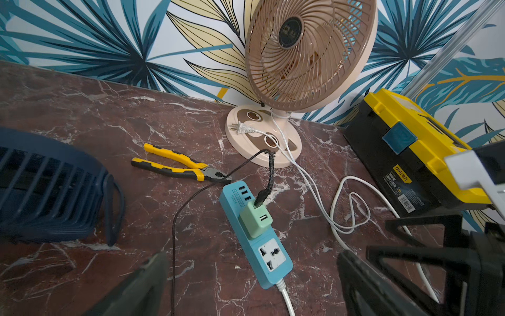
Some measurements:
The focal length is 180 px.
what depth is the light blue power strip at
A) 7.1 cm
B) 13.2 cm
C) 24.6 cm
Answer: C) 24.6 cm
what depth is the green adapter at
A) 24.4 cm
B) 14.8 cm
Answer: A) 24.4 cm
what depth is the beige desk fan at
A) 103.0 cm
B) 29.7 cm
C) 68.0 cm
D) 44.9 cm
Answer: B) 29.7 cm
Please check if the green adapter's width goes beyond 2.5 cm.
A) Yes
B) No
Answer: A) Yes
